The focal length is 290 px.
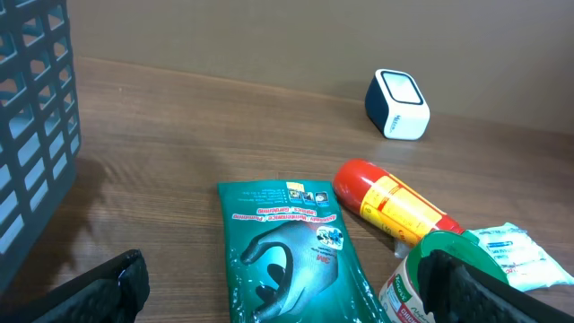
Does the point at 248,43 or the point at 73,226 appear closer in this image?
the point at 73,226

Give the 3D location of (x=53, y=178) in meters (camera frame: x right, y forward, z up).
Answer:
(-0.200, 0.244, -0.014)

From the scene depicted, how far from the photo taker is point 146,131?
40.2 cm

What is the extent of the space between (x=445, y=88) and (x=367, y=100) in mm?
210

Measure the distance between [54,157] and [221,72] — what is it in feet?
1.292

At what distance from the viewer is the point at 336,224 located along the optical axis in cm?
31.7

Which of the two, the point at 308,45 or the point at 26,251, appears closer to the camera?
the point at 26,251

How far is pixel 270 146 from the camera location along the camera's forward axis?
1.428 feet

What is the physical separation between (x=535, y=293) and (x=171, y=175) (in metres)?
0.431

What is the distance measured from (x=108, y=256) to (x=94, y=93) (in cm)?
31.0

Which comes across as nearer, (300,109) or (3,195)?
(3,195)

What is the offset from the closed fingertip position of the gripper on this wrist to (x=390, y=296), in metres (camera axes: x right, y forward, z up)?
(0.084, 0.142, -0.076)

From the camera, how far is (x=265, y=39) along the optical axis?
555 mm

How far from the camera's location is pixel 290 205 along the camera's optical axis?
12.67 inches

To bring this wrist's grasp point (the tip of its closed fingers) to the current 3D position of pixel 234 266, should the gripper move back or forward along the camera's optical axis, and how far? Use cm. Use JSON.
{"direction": "forward", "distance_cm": 15.4}

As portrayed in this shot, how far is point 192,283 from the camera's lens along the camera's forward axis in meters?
0.247

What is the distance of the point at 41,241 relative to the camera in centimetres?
24.7

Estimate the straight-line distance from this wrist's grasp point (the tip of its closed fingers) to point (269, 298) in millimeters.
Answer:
155

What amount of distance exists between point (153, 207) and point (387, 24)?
1.712ft

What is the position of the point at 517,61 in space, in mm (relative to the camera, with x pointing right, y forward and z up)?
(501, 629, 221)

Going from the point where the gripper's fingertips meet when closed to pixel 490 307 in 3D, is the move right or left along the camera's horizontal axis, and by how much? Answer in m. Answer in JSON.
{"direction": "right", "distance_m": 0.048}

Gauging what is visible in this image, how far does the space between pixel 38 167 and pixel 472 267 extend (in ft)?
0.914

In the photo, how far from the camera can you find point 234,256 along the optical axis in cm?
25.6

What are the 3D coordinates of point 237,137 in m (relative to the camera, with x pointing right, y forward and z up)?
(-0.077, 0.434, 0.037)

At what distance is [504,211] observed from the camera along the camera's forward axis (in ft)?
1.409

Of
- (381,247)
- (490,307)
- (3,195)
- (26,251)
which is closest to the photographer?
(490,307)

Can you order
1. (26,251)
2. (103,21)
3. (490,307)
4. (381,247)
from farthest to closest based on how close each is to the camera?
(103,21), (381,247), (26,251), (490,307)
